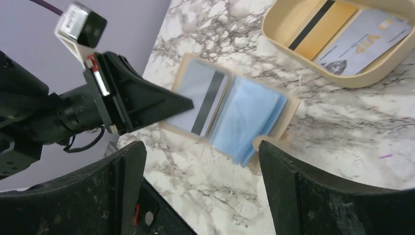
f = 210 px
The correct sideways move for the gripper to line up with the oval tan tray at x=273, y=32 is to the right.
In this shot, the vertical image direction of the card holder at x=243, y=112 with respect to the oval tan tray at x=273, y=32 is down.
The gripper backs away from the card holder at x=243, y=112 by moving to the left.
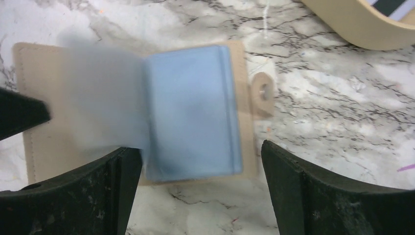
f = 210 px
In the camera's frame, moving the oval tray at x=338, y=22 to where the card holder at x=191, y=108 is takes 96 mm left, 54 mm down and 24 mm forward.
